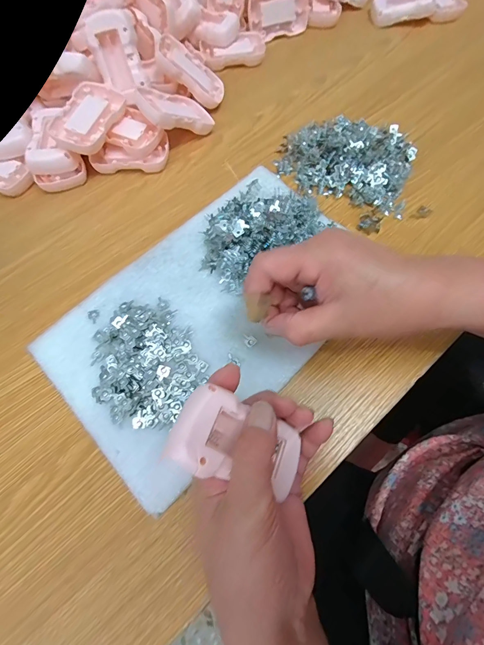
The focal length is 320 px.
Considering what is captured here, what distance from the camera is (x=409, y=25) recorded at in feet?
1.60

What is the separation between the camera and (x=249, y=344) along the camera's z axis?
28.7cm

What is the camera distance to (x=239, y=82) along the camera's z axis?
0.45 meters

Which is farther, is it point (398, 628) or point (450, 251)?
point (450, 251)

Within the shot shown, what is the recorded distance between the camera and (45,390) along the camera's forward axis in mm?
284

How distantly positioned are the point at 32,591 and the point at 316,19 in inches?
29.69

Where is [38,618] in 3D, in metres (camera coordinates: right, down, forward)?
(-0.143, 0.209, 0.227)

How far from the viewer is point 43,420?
275 mm

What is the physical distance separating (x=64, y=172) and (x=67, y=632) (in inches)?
16.33

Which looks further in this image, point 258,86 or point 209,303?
point 258,86

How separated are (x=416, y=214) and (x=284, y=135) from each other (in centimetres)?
18.7

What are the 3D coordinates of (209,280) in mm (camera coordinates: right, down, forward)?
(-32, -40, 312)

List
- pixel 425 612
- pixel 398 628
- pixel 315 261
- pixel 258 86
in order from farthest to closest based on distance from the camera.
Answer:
pixel 258 86 → pixel 398 628 → pixel 425 612 → pixel 315 261

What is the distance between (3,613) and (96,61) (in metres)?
0.52

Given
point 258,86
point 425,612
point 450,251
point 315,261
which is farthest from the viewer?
point 258,86

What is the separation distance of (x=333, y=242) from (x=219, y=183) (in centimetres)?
22.0

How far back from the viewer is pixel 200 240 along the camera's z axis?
32.7cm

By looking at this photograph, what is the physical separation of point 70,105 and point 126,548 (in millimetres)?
433

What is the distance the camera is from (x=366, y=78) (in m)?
0.45

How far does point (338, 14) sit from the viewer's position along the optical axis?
0.49 metres

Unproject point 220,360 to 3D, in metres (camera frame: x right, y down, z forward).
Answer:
(-0.019, 0.033, 0.282)

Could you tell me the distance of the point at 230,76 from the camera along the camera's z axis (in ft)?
1.47

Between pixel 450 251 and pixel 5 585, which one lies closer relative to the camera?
pixel 5 585
